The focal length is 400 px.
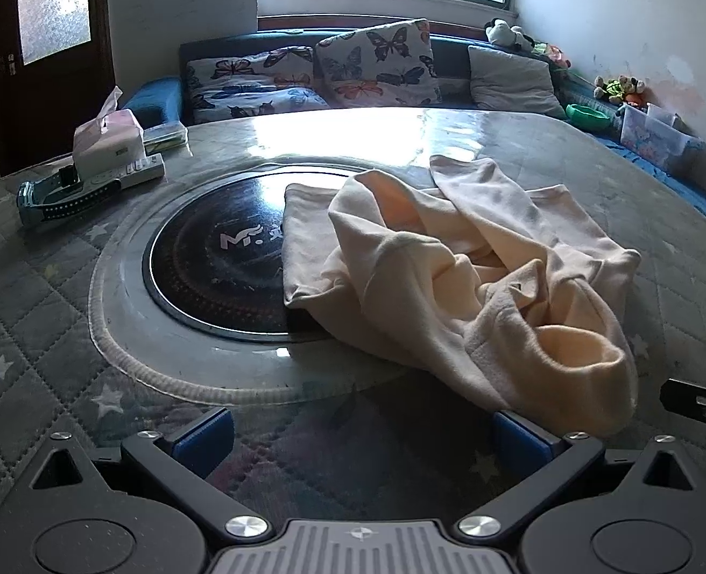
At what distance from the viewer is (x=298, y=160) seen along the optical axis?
429mm

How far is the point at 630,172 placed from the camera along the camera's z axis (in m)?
0.514

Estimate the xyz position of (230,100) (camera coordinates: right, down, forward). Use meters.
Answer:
(-0.528, -0.804, 1.533)

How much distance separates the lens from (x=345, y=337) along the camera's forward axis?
8.45 inches

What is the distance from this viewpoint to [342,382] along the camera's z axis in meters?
0.202

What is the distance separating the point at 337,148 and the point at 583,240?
294mm

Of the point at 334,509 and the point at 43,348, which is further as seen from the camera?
the point at 43,348

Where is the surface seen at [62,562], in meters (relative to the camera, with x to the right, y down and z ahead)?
(-0.046, 0.041, 0.038)

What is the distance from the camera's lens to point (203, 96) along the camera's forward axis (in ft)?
5.083

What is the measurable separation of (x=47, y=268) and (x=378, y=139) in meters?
0.408

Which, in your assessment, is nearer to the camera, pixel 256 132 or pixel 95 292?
pixel 95 292

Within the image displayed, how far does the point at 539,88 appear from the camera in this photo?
2037 mm

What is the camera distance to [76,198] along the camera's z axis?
327 millimetres

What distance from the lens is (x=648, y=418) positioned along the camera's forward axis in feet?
0.581

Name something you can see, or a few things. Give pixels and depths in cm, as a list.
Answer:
- cream garment (469, 270): 20.4 cm
- teal strap (60, 197): 34.7 cm
- tissue box (106, 138): 37.1 cm

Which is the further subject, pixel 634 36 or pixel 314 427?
pixel 634 36

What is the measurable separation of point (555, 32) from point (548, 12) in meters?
0.197

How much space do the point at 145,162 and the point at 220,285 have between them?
23.7 cm
